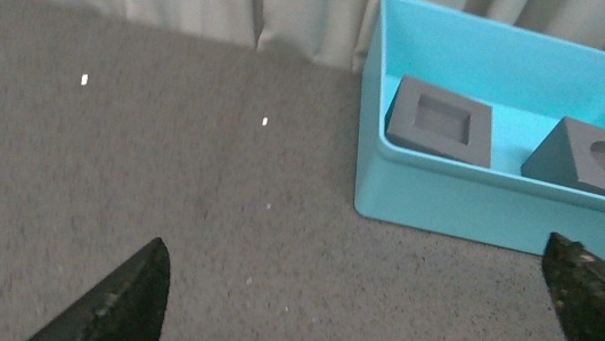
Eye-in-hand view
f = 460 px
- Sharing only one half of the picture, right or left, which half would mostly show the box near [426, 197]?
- right
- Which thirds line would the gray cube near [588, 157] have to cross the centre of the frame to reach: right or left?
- left
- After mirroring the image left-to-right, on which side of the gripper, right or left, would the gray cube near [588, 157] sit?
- left
